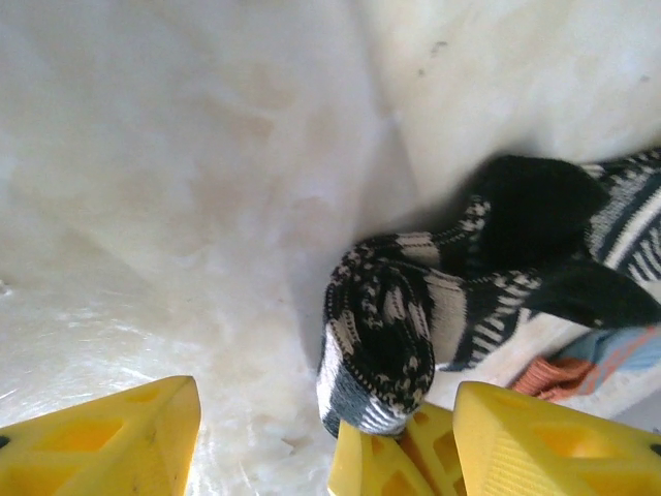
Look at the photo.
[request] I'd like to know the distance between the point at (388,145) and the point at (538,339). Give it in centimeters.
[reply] 19.6 cm
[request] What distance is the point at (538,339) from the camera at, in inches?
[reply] 9.5 in
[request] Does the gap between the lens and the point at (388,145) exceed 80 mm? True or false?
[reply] true
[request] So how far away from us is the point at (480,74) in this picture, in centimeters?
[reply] 9.7 cm
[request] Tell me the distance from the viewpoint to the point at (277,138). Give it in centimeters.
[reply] 8.7 cm
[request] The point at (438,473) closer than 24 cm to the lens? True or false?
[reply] true
